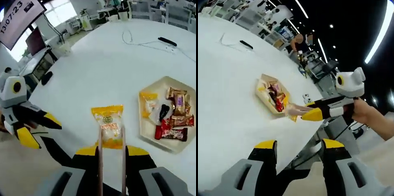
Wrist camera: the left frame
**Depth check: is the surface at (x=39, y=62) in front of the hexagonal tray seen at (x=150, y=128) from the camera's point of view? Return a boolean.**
false

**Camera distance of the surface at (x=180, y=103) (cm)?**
Its depth is about 16.7 centimeters.

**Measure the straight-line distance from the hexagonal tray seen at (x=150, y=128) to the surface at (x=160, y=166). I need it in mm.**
Around 110 millimeters, point to point.

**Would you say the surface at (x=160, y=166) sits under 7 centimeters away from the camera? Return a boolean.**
false

